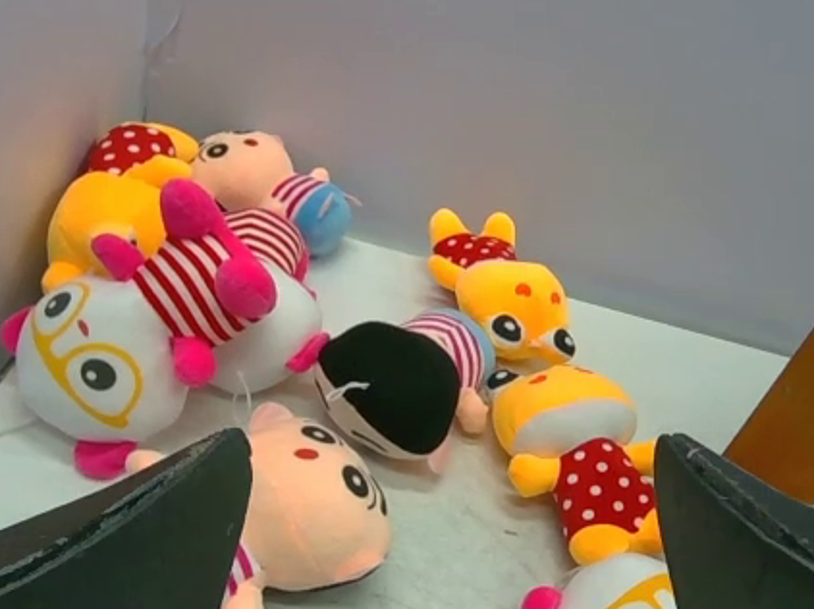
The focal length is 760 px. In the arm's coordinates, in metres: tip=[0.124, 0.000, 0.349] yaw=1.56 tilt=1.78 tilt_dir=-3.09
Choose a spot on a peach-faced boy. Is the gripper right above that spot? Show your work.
Peach-faced boy: at (315, 505)
Where the gripper would land: below the picture
Offset right in the picture ≈ -0.019 m
Offset up in the picture ≈ 0.179 m
Picture right, in the arm's axes = (cos(yaw), sin(yaw)) = (cos(1.56), sin(1.56)) = (0.011, 1.000)
Picture up, in the arm's axes = (-sin(yaw), cos(yaw)) = (-1.000, 0.011)
Move = offset right × picture right + offset up × picture up = -0.019 × (0.011, 1.000) + 0.179 × (-1.000, 0.011) = (-0.179, -0.017) m
Goal = tip + move = (0.124, 0.000) + (-0.179, -0.017) = (-0.055, -0.017) m
Distance to move = √((-0.179)² + (-0.017)²) = 0.180 m
Lined up (within 0.02 m)? 0.180 ≥ 0.02, so no
